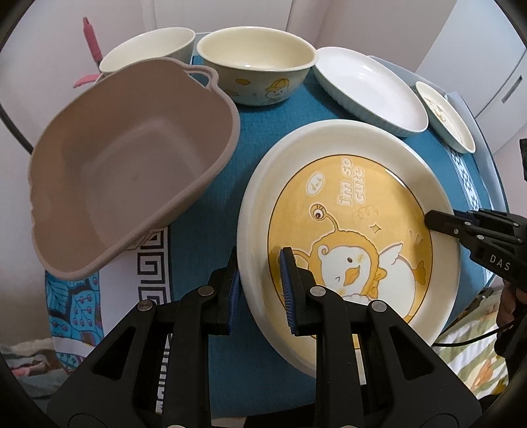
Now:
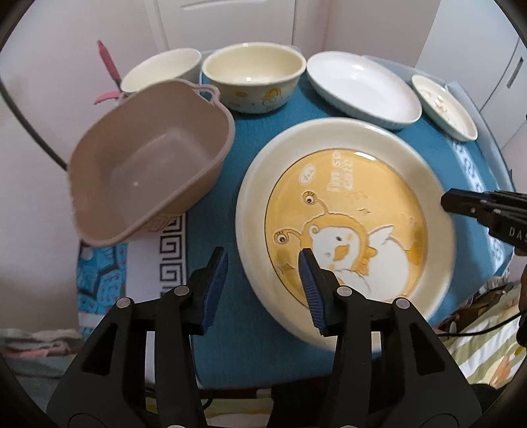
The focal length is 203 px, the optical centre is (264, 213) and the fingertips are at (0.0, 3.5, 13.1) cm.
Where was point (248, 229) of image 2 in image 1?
[251, 247]
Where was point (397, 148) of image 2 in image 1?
[407, 158]
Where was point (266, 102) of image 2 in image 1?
[270, 94]
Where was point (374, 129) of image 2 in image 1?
[386, 136]
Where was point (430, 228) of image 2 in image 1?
[435, 245]
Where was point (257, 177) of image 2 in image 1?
[262, 185]
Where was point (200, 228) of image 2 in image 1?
[186, 246]
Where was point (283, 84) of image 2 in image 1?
[294, 74]
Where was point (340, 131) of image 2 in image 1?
[351, 135]
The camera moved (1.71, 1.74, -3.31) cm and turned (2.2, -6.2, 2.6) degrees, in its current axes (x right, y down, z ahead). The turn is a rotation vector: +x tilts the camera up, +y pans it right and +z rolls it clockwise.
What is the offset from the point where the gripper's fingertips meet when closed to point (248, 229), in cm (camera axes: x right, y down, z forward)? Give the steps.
Same point in image 1: (251, 247)
Lens distortion: small
With the camera's turn undone = (251, 247) rotated by (-2.2, 6.2, -2.6) degrees = (275, 255)
Shift in x = 275 − 248 = 27 px
Pixels from centre = 275 − 264 = 11 px
Depth = (focal length × move right − pixels from centre × move ahead) ÷ shift = (203 × 1.71 − 11 × (-3.31)) ÷ 27 = (347.13 − (-36.41)) ÷ 27 = 383.54 ÷ 27 = 14.2 cm
Right of the camera = (x − centre x) × depth ÷ focal length = (248 − 264) × 14.2 ÷ 203 = -1.1 cm
Down from the camera = (y − centre y) × depth ÷ focal length = (229 − 213) × 14.2 ÷ 203 = 1.1 cm
Offset = (right, down, depth) − fingertips = (-1.1, 1.1, 14.2) − (0.0, 3.5, 13.1) = (-1.1, -2.4, 1.1) cm
Between the fingers? no
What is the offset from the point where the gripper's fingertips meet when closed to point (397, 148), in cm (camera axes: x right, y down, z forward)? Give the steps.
Same point in image 1: (407, 158)
Lens distortion: too large to triangulate
Depth by eye ≈ 18.3 cm
Right of the camera ≈ 15.0 cm
Down from the camera ≈ -7.3 cm
Offset = (right, down, depth) − fingertips = (15.0, -7.3, 18.3) − (0.0, 3.5, 13.1) = (15.0, -10.8, 5.2) cm
Between the fingers? no
